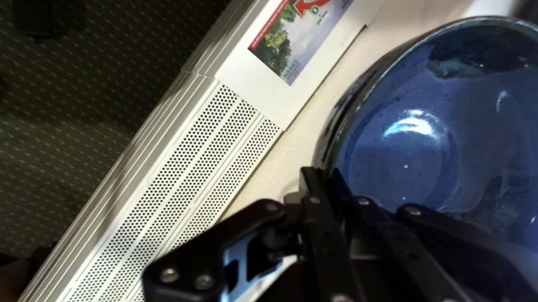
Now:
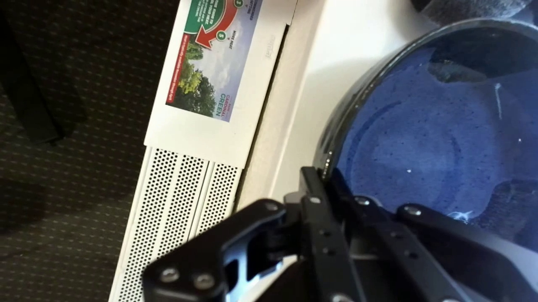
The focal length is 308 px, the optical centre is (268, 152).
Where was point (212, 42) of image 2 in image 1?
[305, 12]
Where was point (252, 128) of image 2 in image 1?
[305, 99]
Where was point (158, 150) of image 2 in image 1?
[223, 86]
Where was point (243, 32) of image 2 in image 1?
[332, 15]
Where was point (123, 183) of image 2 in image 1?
[98, 109]
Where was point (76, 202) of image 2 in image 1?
[37, 111]
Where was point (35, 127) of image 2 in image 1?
[24, 14]
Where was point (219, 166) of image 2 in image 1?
[266, 121]
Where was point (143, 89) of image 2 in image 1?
[154, 25]
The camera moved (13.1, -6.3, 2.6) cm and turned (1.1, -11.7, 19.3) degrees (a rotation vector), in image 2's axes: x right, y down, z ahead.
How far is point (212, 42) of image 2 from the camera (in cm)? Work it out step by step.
Same point in image 1: (305, 12)
Lens distortion: small
Without the rotation = (305, 12) rotated by (-1.1, 11.7, -19.3) degrees = (320, 0)
Parallax in x = 320 - 212 = 108 px
Pixels from centre = 320 - 268 = 52 px
Depth = (focal length × move right - pixels from centre × move ahead) / parallax = (308 × 13.1 - 52 × 2.6) / 108 = (4034.8 - 135.2) / 108 = 3899.6 / 108 = 36.1 cm
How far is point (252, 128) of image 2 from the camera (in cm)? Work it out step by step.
Same point in image 1: (305, 99)
Lens distortion: small
Without the rotation = (305, 99) rotated by (-1.1, 11.7, -19.3) degrees = (350, 83)
Parallax in x = 350 - 252 = 98 px
Pixels from centre = 350 - 268 = 82 px
Depth = (focal length × move right - pixels from centre × move ahead) / parallax = (308 × 13.1 - 82 × 2.6) / 98 = (4034.8 - 213.2) / 98 = 3821.6 / 98 = 39.0 cm
